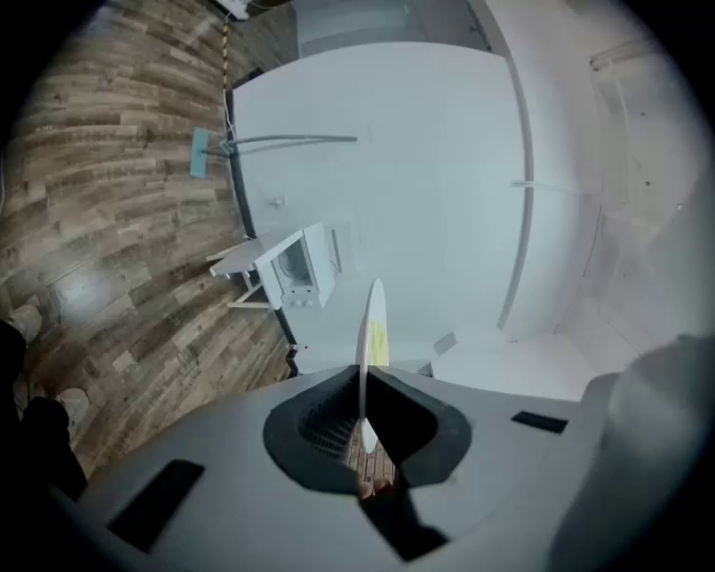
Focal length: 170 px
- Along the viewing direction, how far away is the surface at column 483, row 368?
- 114.4 cm
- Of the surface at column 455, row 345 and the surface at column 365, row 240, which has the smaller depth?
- the surface at column 365, row 240
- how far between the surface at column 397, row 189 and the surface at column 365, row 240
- 38.0 cm
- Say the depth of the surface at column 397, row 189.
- 93.1 cm
